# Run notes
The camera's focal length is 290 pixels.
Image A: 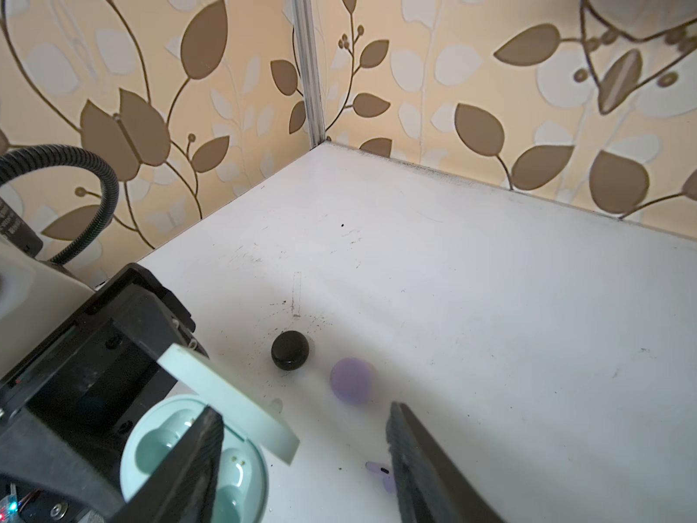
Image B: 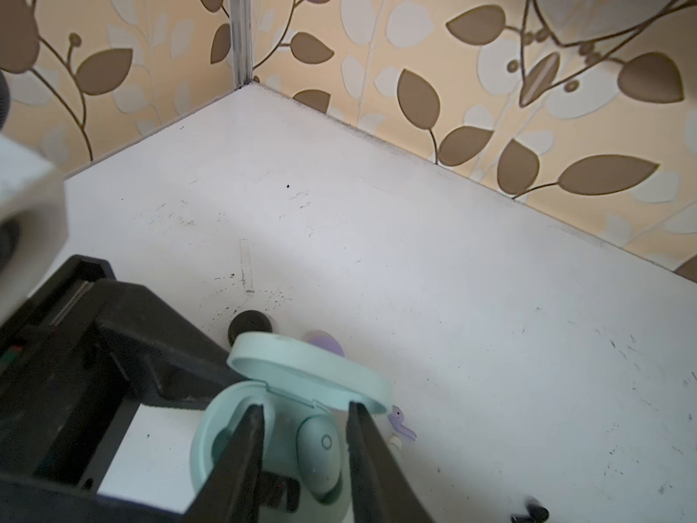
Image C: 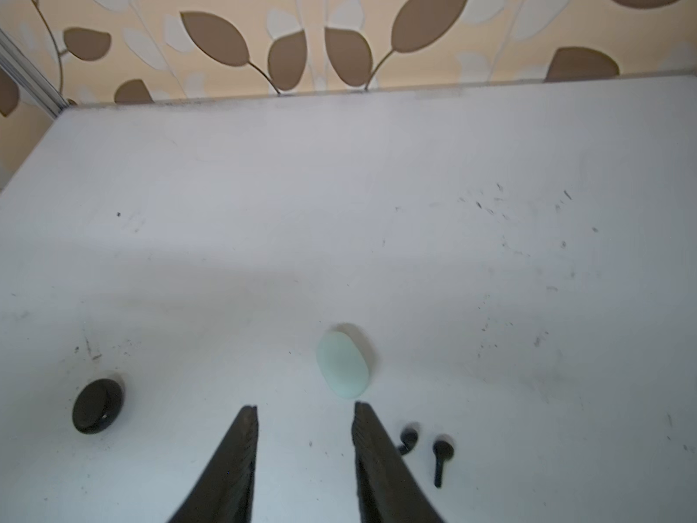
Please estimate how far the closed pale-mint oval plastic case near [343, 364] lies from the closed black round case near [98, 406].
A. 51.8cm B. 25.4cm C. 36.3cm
B

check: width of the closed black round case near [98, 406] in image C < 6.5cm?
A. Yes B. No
A

